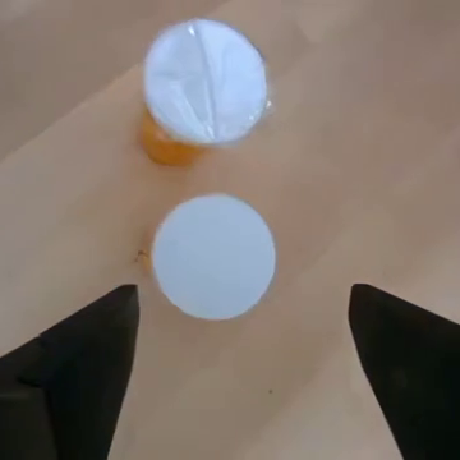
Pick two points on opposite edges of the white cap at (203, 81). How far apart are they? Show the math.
Physical size ≈ 4.5 cm
Endpoints: (145, 81), (266, 81)
Size in the image = 266 - 145 = 121 px
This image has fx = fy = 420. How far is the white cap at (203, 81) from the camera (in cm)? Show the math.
Distance from the camera = focal length * physical size / size in the image = 420 * 4.5 / 121 = 15.6 cm
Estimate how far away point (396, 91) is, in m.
0.245
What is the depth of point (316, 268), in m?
0.229
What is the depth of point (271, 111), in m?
0.223
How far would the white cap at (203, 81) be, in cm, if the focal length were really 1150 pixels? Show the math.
Distance from the camera = focal length * physical size / size in the image = 1150 * 4.5 / 121 = 42.8 cm
